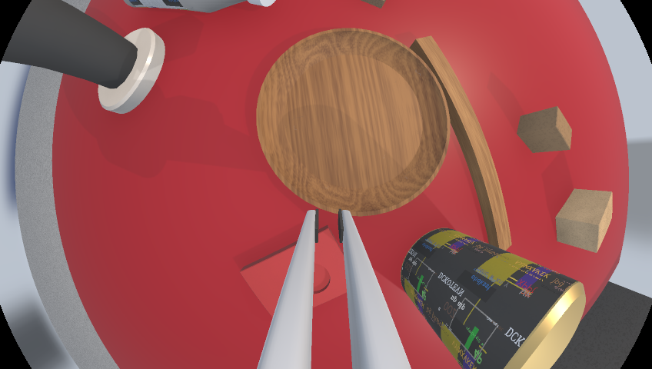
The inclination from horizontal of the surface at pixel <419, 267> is 90 deg.
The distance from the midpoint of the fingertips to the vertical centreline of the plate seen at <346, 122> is 6.6 centimeters.
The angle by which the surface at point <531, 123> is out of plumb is 0 deg.
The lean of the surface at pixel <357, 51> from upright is 55 deg.
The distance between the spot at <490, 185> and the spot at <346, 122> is 12.5 centimeters.
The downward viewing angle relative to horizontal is 87 deg.
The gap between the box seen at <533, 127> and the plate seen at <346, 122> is 10.2 centimeters.
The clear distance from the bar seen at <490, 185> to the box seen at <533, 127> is 6.4 centimeters.
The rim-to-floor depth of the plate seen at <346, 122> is 1.3 centimeters.
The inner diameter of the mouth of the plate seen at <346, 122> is 12.9 centimeters.
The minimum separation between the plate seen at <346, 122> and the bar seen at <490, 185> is 0.5 centimeters.
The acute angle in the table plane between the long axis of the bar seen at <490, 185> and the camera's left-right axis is 64 deg.
